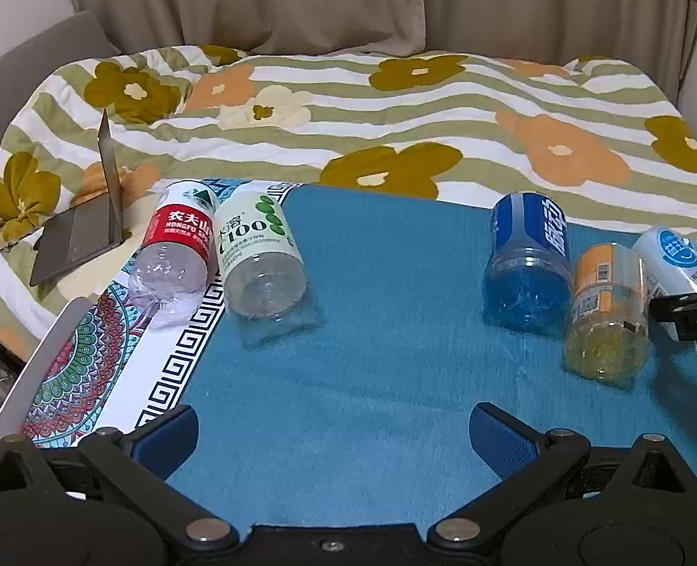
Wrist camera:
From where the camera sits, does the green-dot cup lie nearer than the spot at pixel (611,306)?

No.

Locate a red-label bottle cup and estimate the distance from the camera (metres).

(178,254), 0.307 meters

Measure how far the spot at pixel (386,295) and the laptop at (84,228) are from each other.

0.728 meters.

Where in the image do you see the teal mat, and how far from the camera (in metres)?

(371,361), 0.283 meters

